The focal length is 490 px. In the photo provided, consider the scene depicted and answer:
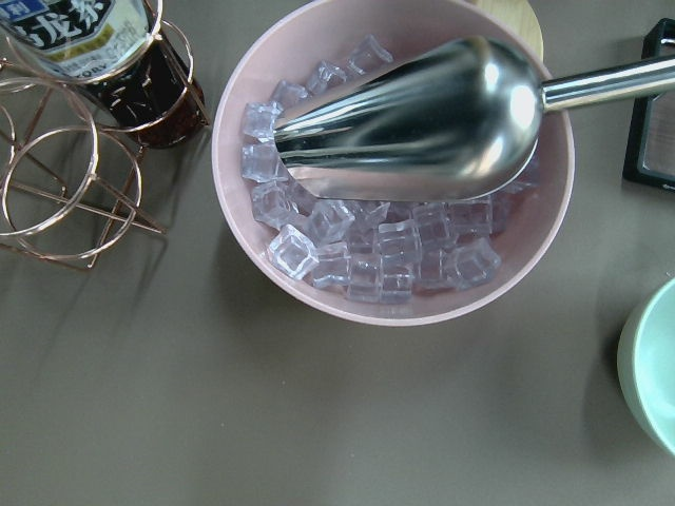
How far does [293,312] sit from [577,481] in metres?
0.22

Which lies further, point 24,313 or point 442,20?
point 24,313

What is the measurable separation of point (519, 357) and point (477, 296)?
4.46 inches

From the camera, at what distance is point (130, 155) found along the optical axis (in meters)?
0.34

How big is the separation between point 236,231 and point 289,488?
18.4cm

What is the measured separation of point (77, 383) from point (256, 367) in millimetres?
124

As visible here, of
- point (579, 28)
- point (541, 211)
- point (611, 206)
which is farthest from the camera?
point (579, 28)

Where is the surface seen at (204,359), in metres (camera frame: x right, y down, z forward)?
(-0.094, 0.076, 0.341)

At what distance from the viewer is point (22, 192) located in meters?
0.36

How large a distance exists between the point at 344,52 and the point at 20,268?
0.907 ft

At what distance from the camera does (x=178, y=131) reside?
13.73 inches

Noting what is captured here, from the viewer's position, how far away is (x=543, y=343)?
34.6 centimetres

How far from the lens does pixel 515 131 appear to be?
252 mm

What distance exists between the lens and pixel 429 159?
0.26 meters

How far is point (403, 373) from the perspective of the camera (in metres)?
0.34

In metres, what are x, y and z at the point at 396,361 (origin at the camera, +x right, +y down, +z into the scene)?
(0.040, 0.077, 0.342)

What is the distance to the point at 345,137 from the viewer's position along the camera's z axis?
0.27 m

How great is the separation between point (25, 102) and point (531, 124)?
0.37m

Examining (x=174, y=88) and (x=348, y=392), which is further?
(x=348, y=392)

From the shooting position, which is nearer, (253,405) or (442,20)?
(442,20)

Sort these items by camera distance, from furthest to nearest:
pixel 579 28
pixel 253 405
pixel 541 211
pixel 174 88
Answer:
pixel 579 28, pixel 253 405, pixel 174 88, pixel 541 211

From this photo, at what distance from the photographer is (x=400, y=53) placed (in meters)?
0.32

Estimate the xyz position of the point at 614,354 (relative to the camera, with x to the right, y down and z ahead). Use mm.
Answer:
(195, 73, 345)
